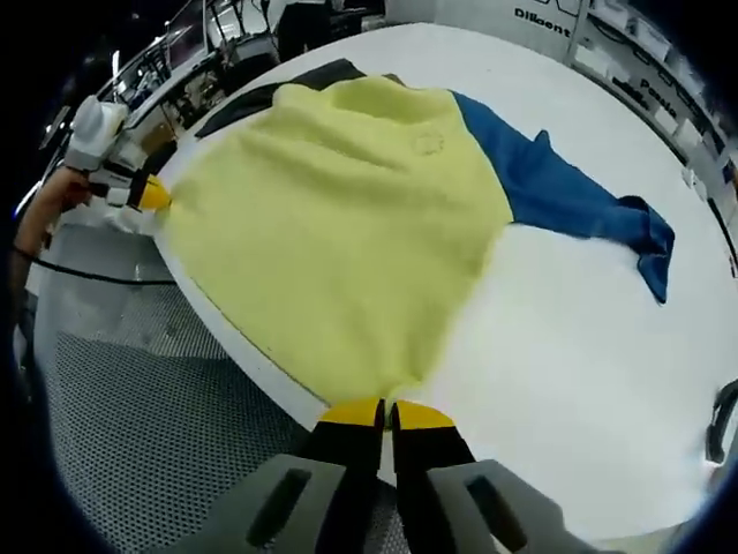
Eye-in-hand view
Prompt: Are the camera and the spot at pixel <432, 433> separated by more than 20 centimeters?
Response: No.

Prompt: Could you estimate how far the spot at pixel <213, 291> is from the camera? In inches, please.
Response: Roughly 6.6 inches.

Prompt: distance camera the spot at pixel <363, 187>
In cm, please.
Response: Roughly 17.6 centimeters.

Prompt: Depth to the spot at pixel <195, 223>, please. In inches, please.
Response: Roughly 7.4 inches.

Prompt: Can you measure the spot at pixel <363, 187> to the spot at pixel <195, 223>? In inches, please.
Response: Roughly 6.9 inches.

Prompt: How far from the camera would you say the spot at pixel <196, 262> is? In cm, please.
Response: Roughly 17.7 centimeters.

